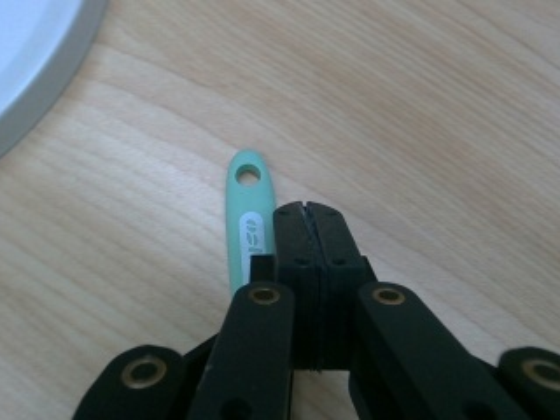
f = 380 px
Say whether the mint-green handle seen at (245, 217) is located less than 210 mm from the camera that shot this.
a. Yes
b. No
a. Yes
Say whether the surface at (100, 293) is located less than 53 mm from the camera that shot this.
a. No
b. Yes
a. No
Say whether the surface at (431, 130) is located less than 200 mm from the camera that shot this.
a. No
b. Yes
b. Yes
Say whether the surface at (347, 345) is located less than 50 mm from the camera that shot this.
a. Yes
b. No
b. No
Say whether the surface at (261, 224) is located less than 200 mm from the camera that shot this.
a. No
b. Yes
b. Yes
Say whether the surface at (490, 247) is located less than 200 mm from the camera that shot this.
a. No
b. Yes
b. Yes
